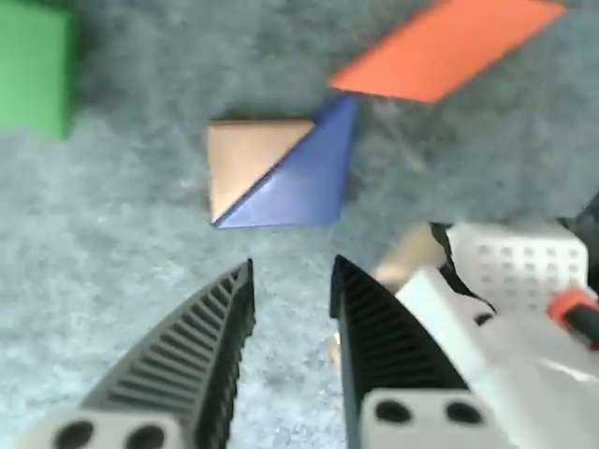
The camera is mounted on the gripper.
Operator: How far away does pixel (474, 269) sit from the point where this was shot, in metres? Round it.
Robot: It's roughly 0.17 metres from the lens.
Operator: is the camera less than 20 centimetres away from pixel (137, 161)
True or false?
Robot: true
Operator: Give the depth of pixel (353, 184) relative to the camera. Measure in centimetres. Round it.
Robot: Around 16 centimetres.
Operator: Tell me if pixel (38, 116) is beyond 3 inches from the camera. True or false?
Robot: true
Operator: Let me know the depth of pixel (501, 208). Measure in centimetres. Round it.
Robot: 18 centimetres, roughly.
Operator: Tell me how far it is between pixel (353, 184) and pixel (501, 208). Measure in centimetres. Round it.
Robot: It comes to 7 centimetres.
